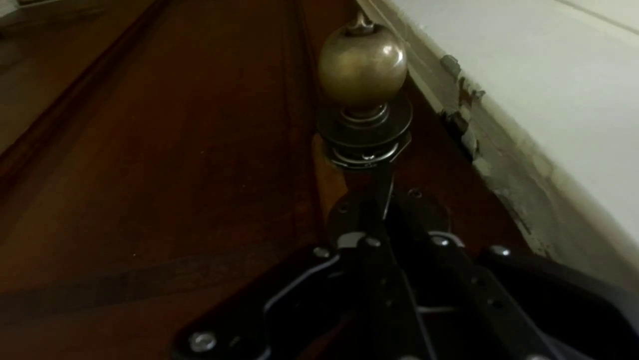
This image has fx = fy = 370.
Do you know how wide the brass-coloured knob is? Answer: Approx. 2.0 inches.
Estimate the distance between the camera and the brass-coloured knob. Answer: Approx. 8.0 inches.
